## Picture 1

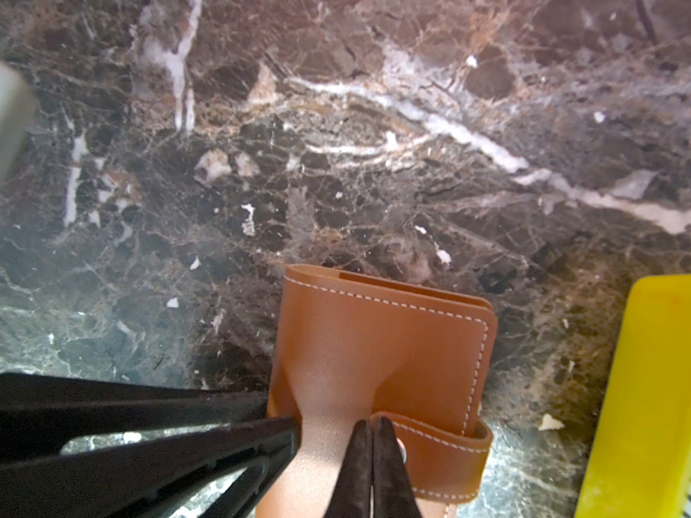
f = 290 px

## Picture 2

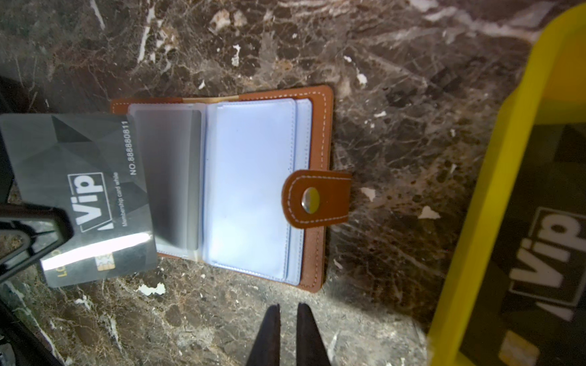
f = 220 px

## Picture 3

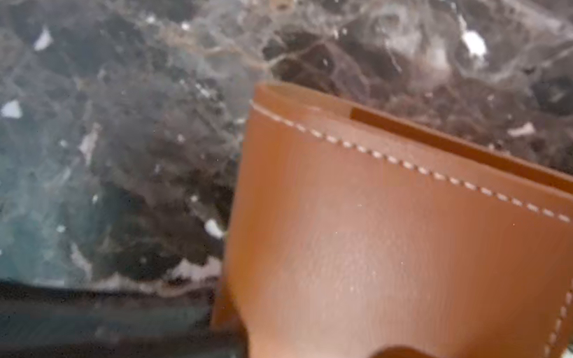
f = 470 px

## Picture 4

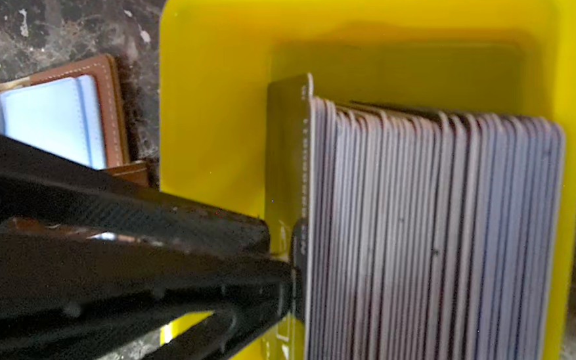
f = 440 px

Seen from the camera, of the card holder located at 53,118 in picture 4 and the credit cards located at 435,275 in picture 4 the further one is the card holder.
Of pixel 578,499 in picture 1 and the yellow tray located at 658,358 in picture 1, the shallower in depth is the yellow tray located at 658,358 in picture 1.
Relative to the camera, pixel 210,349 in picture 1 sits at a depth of 13.3 centimetres.
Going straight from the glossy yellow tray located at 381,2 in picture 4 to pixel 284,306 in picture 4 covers 6.8 centimetres.
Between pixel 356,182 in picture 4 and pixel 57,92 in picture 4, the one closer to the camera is pixel 356,182 in picture 4.
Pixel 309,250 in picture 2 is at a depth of 12.2 centimetres.
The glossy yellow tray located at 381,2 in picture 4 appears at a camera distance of 9.0 centimetres.
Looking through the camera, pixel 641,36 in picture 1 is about 8.8 centimetres away.
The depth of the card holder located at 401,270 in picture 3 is 9.0 centimetres.
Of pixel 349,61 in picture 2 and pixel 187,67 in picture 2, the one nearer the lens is pixel 349,61 in picture 2.
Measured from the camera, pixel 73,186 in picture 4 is 9.7 centimetres away.
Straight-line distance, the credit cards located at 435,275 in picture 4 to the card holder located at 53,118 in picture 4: 17.4 centimetres.
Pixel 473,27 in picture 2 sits 10.1 centimetres from the camera.
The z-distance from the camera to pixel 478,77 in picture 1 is 10.1 centimetres.
